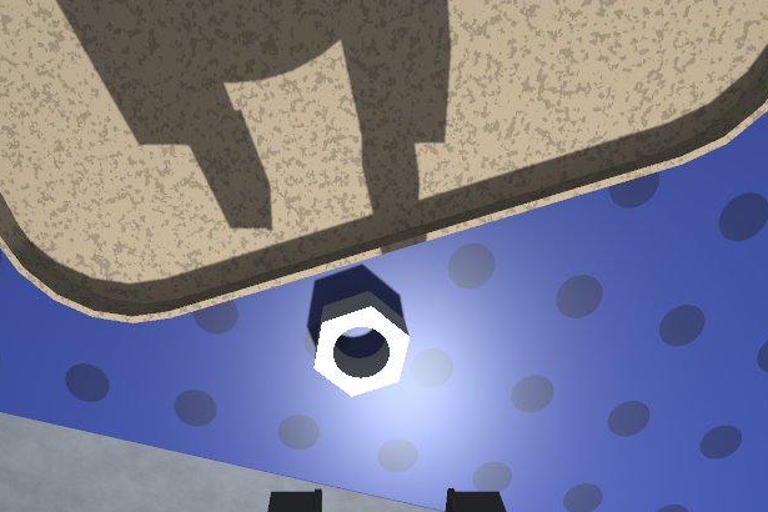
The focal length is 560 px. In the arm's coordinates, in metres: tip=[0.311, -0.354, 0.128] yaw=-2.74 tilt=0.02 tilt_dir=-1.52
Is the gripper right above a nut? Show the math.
Nut: at (369, 366)
Going straight down, the gripper lands at: (366, 352)
Error right in the picture ≈ 0.001 m
Error up in the picture ≈ -0.001 m
Picture right, in the arm's axes = (cos(yaw), sin(yaw)) = (cos(-2.74), sin(-2.74)) = (-0.920, -0.391)
Picture up, in the arm's axes = (-sin(yaw), cos(yaw)) = (0.391, -0.920)
Move = error right * picture right + error up * picture up = 0.001 * (-0.920, -0.391) + (-0.001) * (0.391, -0.920) = (-0.001, 0.001) m
Target = tip + move = (0.311, -0.354) + (-0.001, 0.001) = (0.310, -0.353) m
Length of the move = sqrt((-0.001)^2 + 0.001^2) = 0.001 m
Lined up (within 0.02 m)? 0.001 < 0.02, so yes
